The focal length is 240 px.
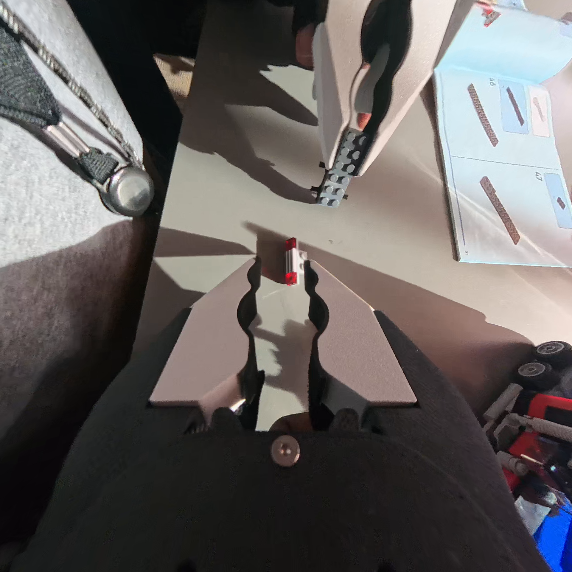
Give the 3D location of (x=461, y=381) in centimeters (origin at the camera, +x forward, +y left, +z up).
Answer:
(17.0, -12.4, -6.7)

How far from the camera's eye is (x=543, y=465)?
0.385 ft

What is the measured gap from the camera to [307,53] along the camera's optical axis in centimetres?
14.2

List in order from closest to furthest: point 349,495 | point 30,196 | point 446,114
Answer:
point 349,495, point 30,196, point 446,114

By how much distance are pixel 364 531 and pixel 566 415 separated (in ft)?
0.53

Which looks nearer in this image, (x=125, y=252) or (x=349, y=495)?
(x=349, y=495)

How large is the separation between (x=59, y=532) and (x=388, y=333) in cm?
9.2

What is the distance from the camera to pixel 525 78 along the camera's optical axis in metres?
0.24

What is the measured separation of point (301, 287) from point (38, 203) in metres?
0.14

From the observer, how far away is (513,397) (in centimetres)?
16.0

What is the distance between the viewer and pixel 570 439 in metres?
0.12

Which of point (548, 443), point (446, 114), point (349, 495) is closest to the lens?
point (349, 495)

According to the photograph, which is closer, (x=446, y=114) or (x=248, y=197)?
(x=248, y=197)

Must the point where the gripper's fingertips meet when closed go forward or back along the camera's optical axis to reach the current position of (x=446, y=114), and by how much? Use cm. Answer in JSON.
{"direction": "forward", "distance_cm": 6.4}

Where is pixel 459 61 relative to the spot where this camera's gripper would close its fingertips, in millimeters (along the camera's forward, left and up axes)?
(72, -164, 195)

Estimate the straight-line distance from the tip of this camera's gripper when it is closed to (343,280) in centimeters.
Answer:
4.8

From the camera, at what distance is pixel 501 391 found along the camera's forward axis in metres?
0.17

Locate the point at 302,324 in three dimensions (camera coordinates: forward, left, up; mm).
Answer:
(161, -11, -26)

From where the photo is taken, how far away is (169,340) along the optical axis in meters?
0.08

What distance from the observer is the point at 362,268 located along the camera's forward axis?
0.18 metres

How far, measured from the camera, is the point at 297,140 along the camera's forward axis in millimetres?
190

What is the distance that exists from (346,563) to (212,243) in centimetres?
15.6

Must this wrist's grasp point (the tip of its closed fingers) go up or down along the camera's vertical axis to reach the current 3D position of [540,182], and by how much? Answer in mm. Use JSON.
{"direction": "up", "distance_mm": 81}

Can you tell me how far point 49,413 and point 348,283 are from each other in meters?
0.18

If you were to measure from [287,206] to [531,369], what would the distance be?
208mm

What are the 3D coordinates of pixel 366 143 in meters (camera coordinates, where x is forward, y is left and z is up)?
(0.147, -0.049, 0.087)

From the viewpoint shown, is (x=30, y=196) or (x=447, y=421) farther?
(x=30, y=196)
